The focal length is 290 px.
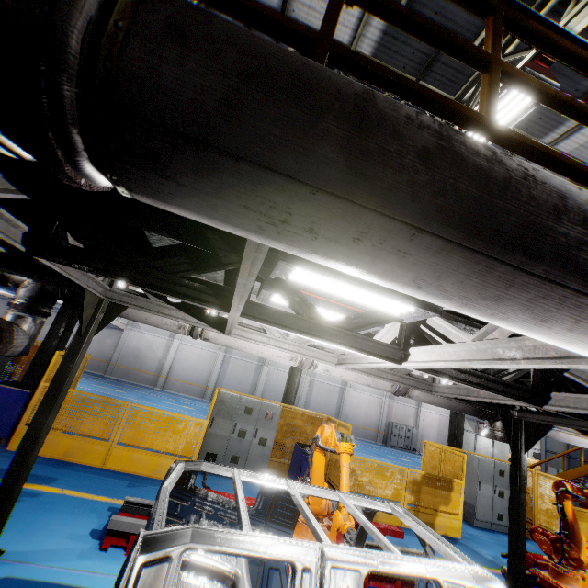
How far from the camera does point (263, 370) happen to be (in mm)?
25828

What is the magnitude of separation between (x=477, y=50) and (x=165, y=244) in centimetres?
364

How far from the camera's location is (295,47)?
4.79 feet

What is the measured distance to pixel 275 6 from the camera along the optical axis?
17.6 feet

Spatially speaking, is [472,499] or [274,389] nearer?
[472,499]

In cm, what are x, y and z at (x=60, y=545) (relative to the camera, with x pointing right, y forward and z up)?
(-329, 413, -353)

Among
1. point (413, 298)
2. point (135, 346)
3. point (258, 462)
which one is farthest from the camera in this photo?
point (135, 346)

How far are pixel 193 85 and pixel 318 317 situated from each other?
9.17 ft

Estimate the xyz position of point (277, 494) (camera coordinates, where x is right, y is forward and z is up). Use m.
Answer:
(-0.19, 3.42, -2.34)

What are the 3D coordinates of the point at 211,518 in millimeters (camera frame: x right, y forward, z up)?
(-925, 3307, -2526)

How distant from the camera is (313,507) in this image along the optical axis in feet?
16.4

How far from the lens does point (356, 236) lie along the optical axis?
2.44 feet

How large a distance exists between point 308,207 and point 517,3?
249 centimetres

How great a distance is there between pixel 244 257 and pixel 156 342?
1021 inches

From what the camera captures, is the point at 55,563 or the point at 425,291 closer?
the point at 425,291

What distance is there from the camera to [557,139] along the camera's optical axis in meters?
6.25

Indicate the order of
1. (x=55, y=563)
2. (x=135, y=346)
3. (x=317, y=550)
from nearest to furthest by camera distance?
1. (x=317, y=550)
2. (x=55, y=563)
3. (x=135, y=346)

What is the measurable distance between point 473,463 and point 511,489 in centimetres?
636

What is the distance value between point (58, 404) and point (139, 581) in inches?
132

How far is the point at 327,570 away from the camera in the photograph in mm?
2027

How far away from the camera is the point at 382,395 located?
28266mm

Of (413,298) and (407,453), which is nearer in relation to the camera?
(413,298)

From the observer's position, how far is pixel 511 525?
536cm
